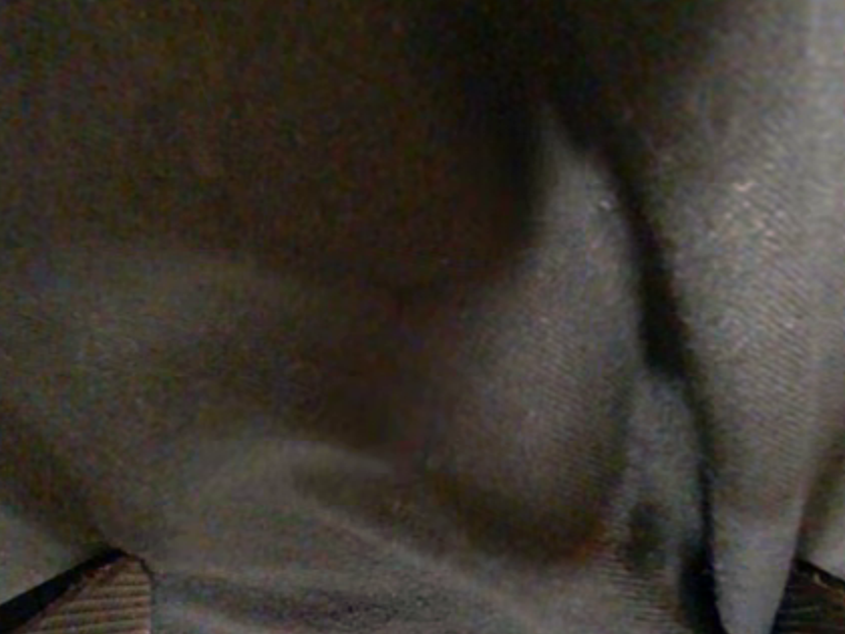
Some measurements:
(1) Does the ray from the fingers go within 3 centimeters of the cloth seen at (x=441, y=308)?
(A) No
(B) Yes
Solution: (A) No
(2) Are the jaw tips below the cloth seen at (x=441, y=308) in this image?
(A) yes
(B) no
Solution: (A) yes
